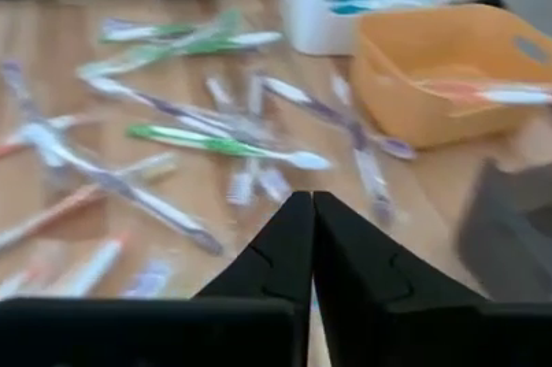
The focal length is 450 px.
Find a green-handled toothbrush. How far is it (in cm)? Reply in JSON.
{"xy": [189, 138], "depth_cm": 39.5}
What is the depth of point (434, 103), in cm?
37.5
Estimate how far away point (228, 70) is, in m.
0.496
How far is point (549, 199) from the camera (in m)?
0.363
